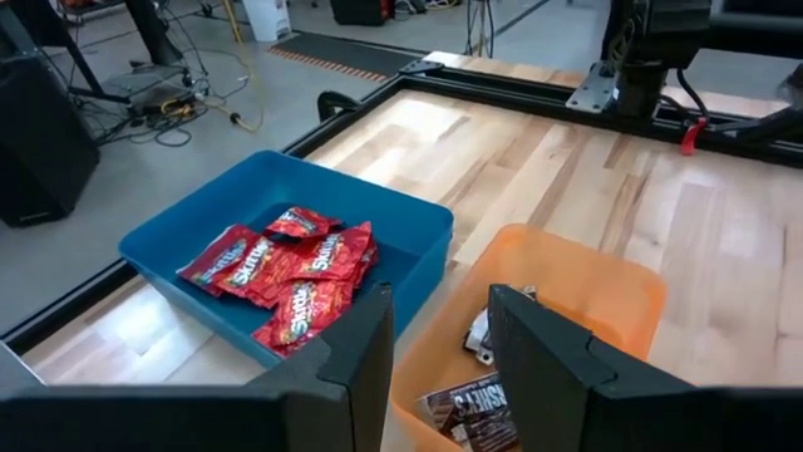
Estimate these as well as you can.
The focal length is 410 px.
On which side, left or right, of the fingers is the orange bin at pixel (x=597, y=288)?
right

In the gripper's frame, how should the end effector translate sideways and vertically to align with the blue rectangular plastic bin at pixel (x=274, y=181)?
left: 0.166 m; down: 0.054 m

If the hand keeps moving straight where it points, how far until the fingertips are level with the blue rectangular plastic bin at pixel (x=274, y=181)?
0.371 m

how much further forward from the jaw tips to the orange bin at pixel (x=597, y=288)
0.197 m

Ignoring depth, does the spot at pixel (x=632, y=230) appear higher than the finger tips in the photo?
yes

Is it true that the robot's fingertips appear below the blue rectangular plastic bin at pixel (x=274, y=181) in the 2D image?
yes

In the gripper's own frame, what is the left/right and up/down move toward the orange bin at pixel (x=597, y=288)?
right: 0.145 m; down: 0.101 m

